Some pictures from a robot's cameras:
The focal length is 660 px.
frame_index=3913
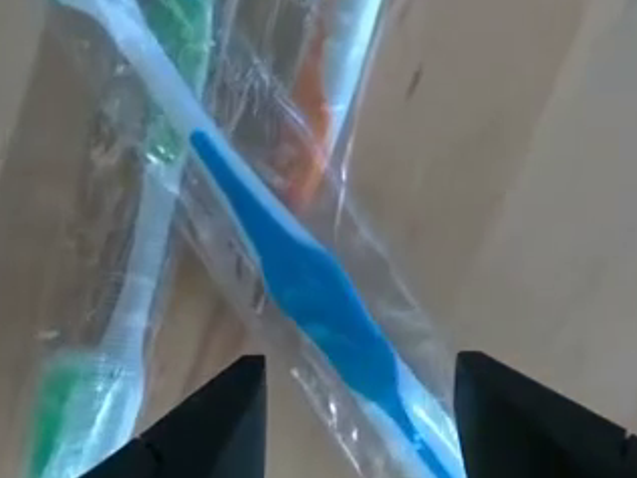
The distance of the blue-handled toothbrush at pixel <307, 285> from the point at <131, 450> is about fifty-three millimetres.
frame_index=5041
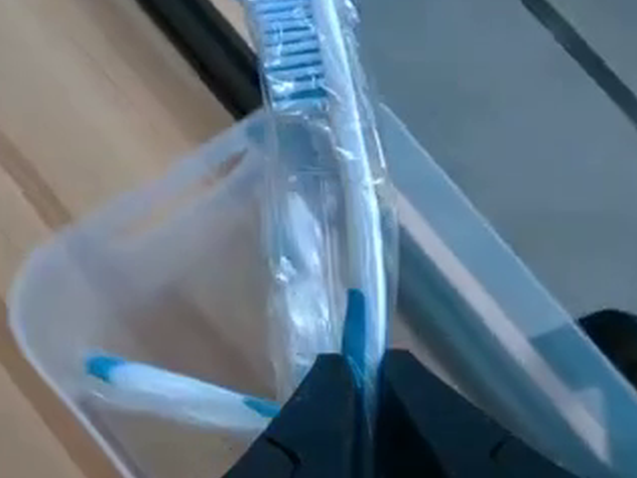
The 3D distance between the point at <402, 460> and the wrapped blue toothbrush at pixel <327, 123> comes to sixty-nine millimetres.
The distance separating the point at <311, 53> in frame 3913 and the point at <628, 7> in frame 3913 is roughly fifty-seven millimetres.
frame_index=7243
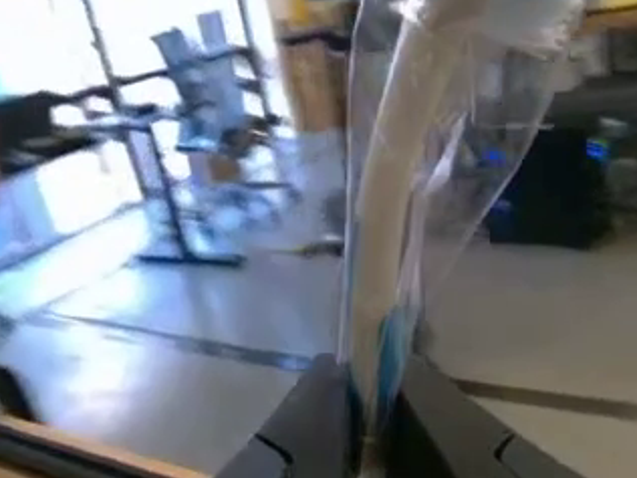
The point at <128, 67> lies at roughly four thousand two hundred eighteen millimetres from the camera.
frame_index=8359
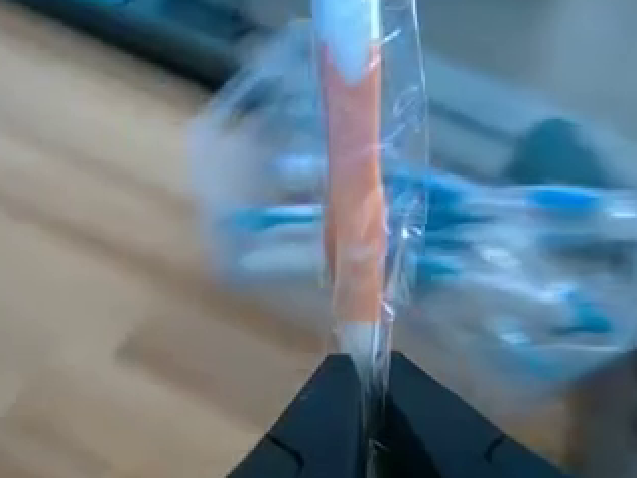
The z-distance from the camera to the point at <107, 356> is two hundred eighty-nine millimetres.
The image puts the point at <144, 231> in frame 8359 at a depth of three hundred thirty-nine millimetres.
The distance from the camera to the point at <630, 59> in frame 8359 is two thousand four hundred nine millimetres.
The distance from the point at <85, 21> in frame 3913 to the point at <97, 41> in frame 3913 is four millimetres.
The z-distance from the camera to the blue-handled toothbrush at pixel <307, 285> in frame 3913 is one hundred sixteen millimetres.
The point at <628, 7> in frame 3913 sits one hundred eighteen millimetres from the camera.
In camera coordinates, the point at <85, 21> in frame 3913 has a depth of one hundred twelve millimetres.
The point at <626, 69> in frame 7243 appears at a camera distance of three thousand two hundred eighty-five millimetres.
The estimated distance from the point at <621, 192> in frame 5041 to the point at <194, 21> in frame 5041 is one thousand four hundred seventy-seven millimetres.
